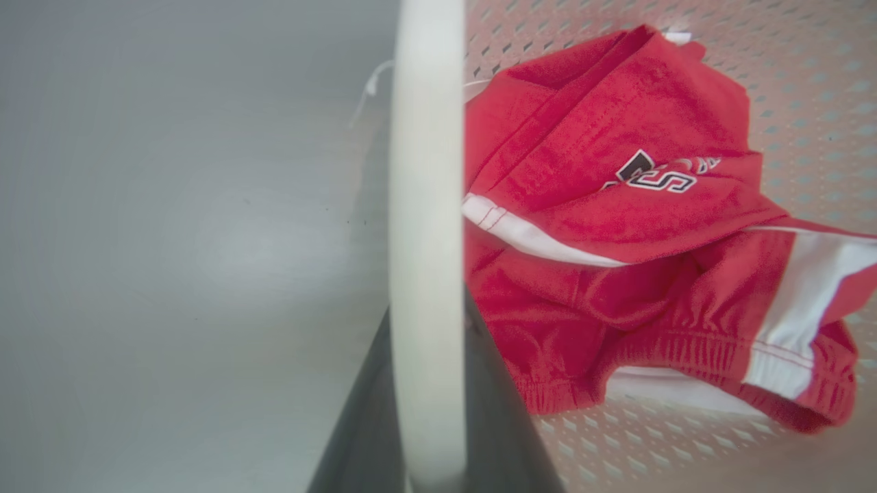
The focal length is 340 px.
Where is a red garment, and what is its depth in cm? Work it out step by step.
Position in the image: (644, 268)
Endpoints: (659, 366), (682, 47)
Span in pixels = sqrt((682 - 659)**2 + (366 - 47)**2) = 320 px
Real span ~ 14.9 cm
Depth = focal length * real span / span in pixels = 340 * 14.9 / 320 = 15.8 cm
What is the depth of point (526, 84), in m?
0.181
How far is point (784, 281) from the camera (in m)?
0.131
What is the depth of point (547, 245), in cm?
16.1
